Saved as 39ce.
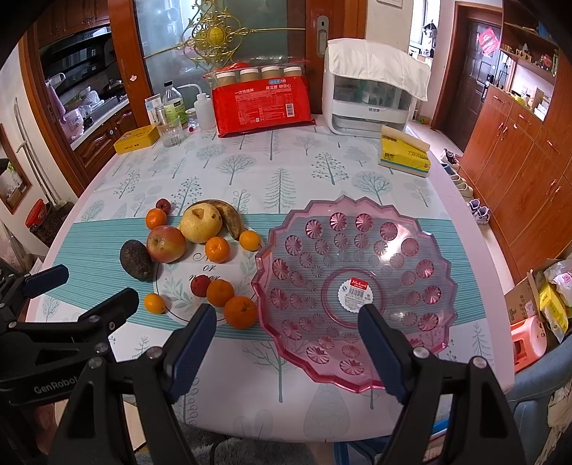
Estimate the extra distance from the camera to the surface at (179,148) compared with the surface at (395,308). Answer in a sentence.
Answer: My estimate is 31.9 cm.
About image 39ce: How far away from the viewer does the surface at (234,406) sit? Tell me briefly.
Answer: 21.4 cm or so.
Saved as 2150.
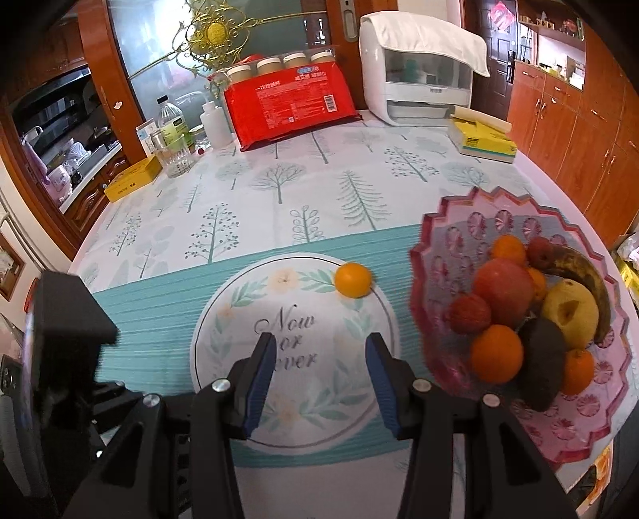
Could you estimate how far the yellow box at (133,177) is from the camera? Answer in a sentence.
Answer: I'd say 46.8 cm.
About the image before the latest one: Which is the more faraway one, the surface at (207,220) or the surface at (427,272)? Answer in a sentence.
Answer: The surface at (207,220) is deeper.
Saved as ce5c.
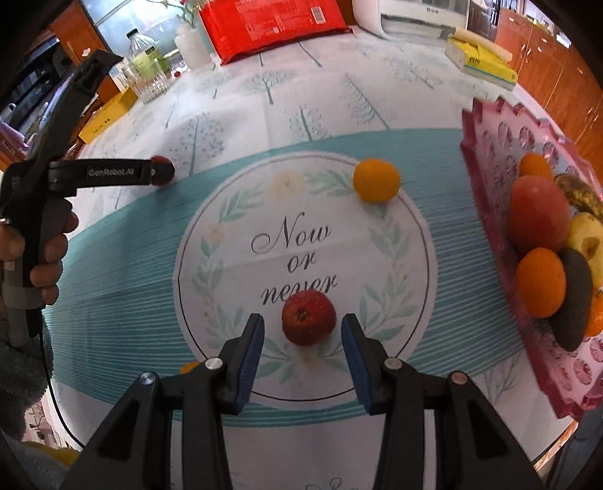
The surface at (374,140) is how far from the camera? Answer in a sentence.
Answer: The surface at (374,140) sits about 18.8 cm away.
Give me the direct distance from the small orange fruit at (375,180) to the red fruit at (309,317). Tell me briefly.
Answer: Looks like 9.9 cm.
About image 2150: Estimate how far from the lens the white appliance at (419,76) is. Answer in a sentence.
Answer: The white appliance at (419,76) sits about 36.4 cm away.
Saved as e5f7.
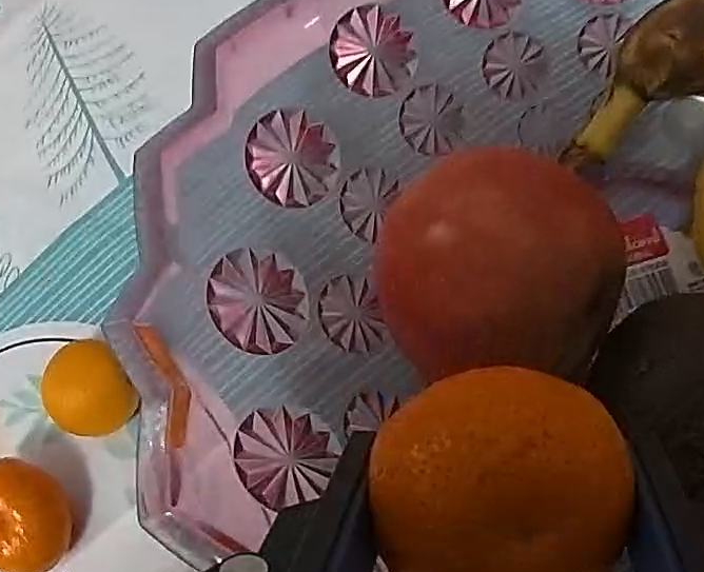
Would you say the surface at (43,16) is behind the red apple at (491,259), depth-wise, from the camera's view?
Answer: yep
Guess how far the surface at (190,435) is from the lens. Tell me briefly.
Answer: Somewhere near 14.2 cm.
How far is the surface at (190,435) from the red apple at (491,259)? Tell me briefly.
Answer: Roughly 7.9 cm.
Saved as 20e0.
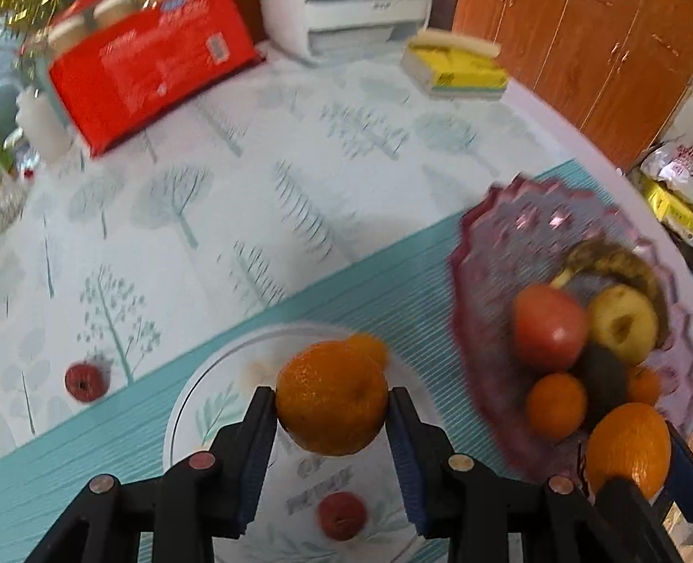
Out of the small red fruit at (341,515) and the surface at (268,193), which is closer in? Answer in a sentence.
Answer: I'd say the small red fruit at (341,515).
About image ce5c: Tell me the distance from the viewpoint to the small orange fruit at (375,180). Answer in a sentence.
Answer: The depth is 14.4 cm.
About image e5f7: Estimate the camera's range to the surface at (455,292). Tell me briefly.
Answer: Somewhere near 14.3 cm.
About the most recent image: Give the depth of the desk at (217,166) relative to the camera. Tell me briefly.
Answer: Looks like 33.3 cm.
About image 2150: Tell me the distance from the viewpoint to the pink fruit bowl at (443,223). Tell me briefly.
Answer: Somewhere near 19.1 cm.
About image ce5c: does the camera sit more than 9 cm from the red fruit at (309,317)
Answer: yep
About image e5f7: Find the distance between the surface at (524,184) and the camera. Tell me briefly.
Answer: 14.5 cm from the camera.
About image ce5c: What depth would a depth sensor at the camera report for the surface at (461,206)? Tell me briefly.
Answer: Maybe 15.4 cm.
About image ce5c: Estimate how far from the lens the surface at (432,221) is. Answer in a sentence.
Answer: That's 15.3 cm.
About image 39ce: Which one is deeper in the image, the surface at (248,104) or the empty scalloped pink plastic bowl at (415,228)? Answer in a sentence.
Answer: The farther one is the surface at (248,104).
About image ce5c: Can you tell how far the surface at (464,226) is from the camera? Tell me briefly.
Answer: Maybe 14.8 cm.
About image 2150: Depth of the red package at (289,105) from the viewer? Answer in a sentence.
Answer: The camera is 42.4 cm from the red package at (289,105).
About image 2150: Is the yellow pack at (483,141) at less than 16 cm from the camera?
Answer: nope
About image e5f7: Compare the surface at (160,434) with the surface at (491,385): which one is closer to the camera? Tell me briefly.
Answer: Closer: the surface at (491,385)
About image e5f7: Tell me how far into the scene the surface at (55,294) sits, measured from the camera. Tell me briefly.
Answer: Around 24.0 cm.
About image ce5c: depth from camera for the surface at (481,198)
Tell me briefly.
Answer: 8.3 cm.
